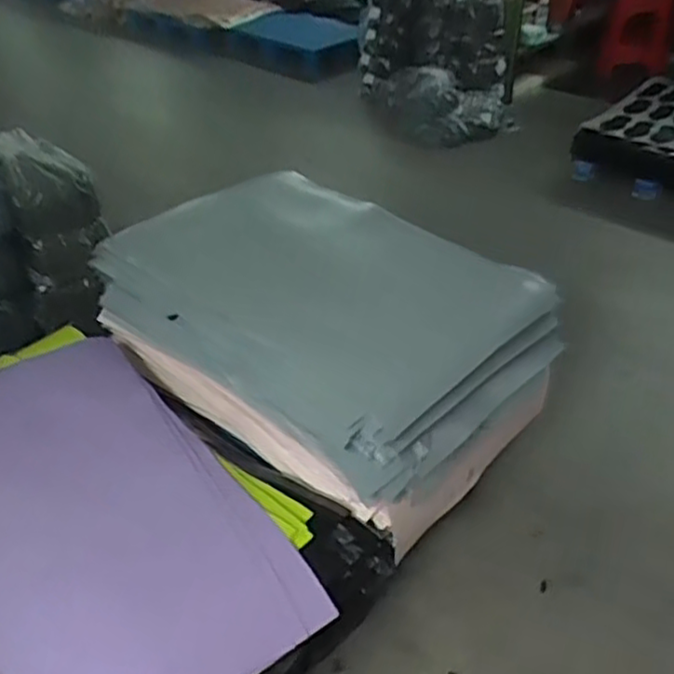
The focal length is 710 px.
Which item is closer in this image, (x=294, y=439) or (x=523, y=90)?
(x=294, y=439)

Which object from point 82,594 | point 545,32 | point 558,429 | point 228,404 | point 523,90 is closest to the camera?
point 82,594

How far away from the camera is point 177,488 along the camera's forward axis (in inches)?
48.85

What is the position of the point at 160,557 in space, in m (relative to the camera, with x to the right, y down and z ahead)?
(-0.290, 0.362, 1.162)

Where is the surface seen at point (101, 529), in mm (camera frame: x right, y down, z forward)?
(-396, 324, 1192)

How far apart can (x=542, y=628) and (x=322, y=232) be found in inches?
36.02

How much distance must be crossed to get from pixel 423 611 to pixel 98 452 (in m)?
0.683

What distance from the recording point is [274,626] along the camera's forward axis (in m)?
1.090

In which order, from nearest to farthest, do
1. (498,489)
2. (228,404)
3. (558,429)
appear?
(228,404)
(498,489)
(558,429)

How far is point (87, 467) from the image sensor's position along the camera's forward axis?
1.264m

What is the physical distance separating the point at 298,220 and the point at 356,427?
53.0cm

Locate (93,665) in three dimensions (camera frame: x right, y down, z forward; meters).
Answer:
(-0.355, 0.479, 1.031)

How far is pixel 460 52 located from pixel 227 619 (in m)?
1.976

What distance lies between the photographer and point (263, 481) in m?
1.287

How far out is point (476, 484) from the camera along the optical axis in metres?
1.536

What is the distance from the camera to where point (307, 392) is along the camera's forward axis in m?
1.321

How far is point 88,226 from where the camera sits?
165.7 centimetres

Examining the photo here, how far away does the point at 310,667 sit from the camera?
1238mm

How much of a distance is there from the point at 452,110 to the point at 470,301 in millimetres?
1358

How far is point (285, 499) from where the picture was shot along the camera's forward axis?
1.239m

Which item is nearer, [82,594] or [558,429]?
[82,594]

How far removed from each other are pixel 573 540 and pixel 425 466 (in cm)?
46.8

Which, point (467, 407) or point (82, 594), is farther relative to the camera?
point (467, 407)
